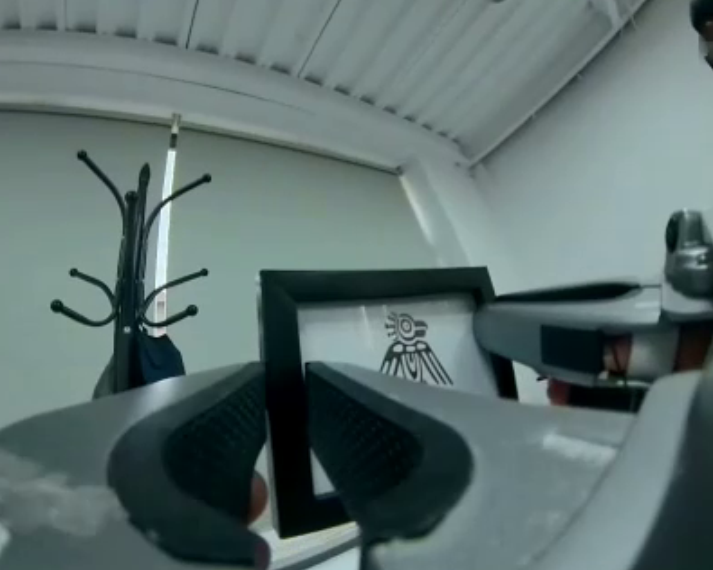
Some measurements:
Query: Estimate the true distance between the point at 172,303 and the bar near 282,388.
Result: 39.1 inches
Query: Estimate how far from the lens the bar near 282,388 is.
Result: 4.4 inches
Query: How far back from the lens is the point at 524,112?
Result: 83.4 inches
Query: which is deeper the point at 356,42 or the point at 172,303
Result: the point at 356,42
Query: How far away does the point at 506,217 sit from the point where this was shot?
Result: 101.0 inches
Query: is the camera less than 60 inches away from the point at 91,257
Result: yes
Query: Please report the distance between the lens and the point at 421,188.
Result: 82.3 inches
